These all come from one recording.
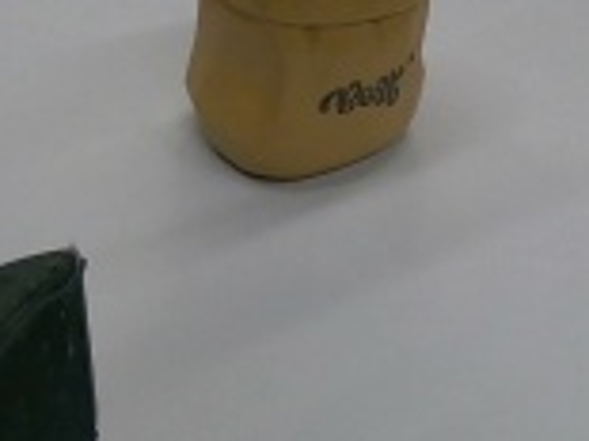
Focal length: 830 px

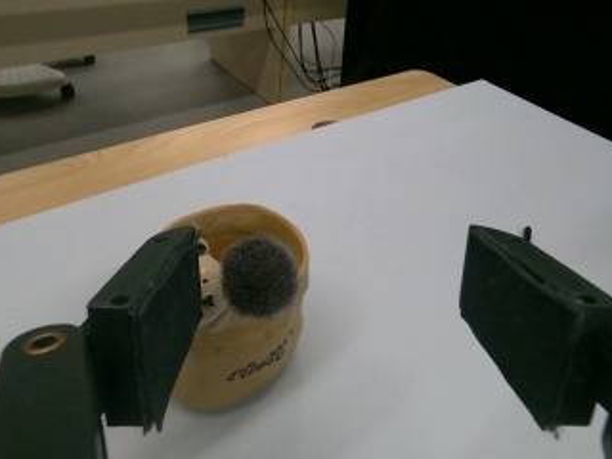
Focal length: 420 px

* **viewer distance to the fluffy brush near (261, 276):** 11.6 cm
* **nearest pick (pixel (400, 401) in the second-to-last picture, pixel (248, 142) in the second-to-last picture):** Pixel (400, 401) in the second-to-last picture
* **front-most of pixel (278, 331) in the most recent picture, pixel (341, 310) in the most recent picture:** Pixel (278, 331) in the most recent picture
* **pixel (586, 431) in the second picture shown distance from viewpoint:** 22.9 cm
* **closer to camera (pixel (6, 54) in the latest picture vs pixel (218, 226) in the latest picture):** Pixel (218, 226) in the latest picture
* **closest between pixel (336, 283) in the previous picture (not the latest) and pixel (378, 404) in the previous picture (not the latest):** Pixel (378, 404) in the previous picture (not the latest)
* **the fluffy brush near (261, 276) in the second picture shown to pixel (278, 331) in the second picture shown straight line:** 8.5 cm
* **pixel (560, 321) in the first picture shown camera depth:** 24.6 cm
